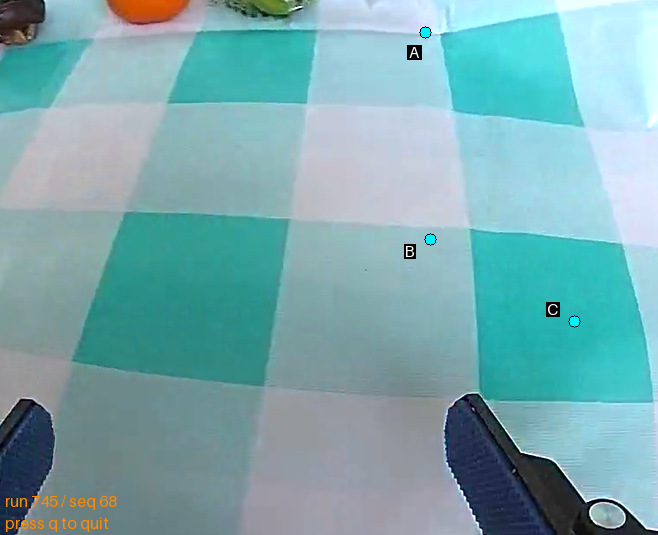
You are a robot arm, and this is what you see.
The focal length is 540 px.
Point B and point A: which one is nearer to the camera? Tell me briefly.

Point B, I think.

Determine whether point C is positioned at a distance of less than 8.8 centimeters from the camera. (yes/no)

no

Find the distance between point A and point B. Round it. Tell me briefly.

They're about 12 centimeters apart.

